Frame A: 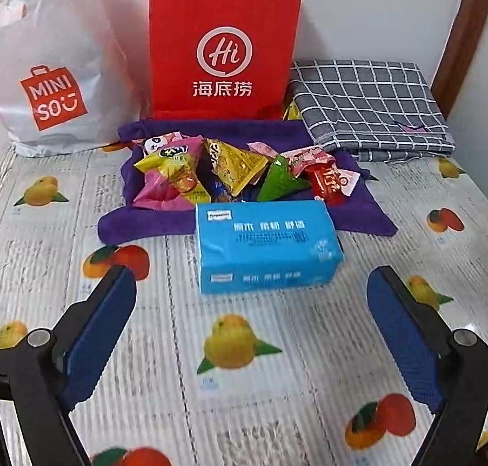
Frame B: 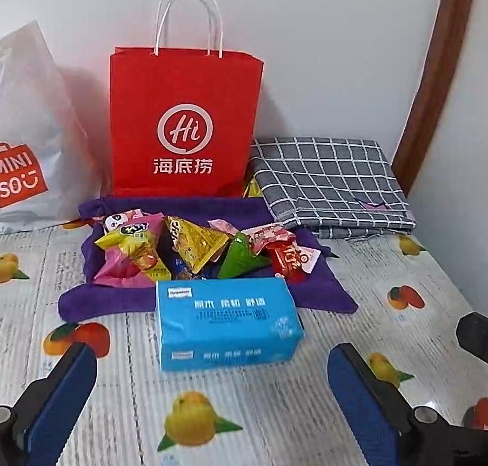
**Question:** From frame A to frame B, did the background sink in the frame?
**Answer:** yes

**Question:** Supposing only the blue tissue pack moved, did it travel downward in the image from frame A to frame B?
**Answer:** yes

